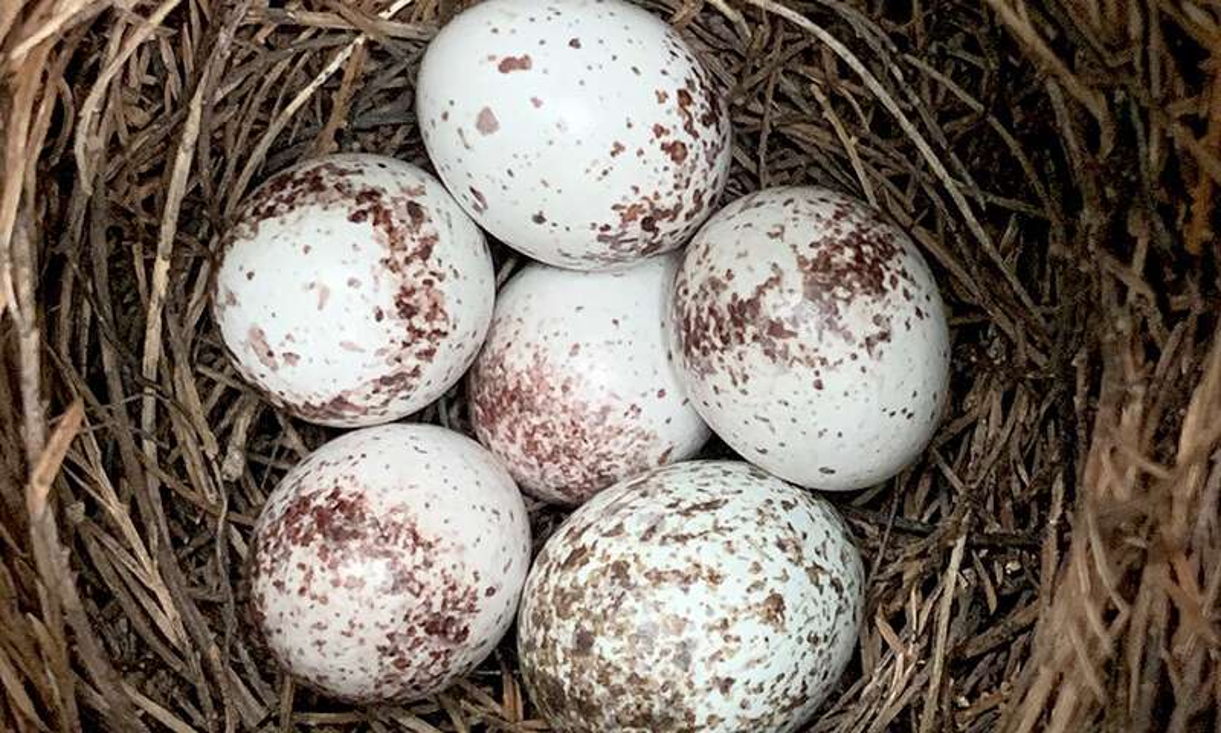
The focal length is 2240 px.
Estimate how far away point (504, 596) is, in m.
0.12
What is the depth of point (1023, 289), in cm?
11.8
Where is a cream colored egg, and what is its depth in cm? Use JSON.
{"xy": [353, 289], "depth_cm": 11.7}
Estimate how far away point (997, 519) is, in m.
0.12
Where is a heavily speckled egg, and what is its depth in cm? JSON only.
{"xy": [812, 336], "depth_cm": 11.4}
